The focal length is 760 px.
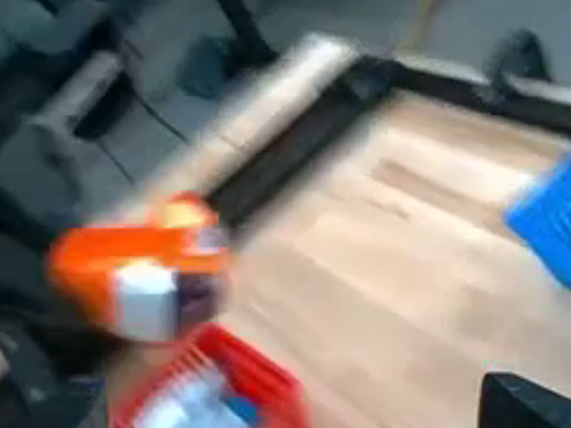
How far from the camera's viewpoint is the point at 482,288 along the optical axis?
51.2 centimetres

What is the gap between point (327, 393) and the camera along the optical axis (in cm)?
50.2

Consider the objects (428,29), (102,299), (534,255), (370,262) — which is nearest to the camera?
(102,299)

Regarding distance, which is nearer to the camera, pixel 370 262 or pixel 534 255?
pixel 534 255

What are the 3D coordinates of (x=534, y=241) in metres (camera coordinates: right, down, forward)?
(0.146, 0.017, 0.460)

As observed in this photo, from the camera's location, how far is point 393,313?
528 mm

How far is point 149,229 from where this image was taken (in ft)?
0.76

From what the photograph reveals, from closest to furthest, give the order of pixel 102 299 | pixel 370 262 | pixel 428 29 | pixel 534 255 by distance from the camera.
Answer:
1. pixel 102 299
2. pixel 534 255
3. pixel 370 262
4. pixel 428 29

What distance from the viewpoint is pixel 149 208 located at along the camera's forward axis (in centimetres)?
77.6

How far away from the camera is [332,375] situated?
513 millimetres

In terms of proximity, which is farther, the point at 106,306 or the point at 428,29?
the point at 428,29

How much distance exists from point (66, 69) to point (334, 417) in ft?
0.95

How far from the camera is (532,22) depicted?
2.33 metres

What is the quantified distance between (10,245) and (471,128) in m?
0.46

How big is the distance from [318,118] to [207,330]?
0.29m

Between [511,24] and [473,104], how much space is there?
1844mm

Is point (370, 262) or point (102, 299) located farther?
point (370, 262)

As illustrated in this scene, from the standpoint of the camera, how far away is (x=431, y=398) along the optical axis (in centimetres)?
46.4

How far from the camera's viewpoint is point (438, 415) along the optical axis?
17.88 inches

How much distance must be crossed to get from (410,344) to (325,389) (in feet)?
0.21

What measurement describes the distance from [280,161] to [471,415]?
0.34 meters

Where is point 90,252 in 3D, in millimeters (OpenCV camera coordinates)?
(-60, 12, 231)

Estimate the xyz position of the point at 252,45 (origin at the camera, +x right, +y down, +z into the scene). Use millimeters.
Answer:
(-126, -610, 2858)
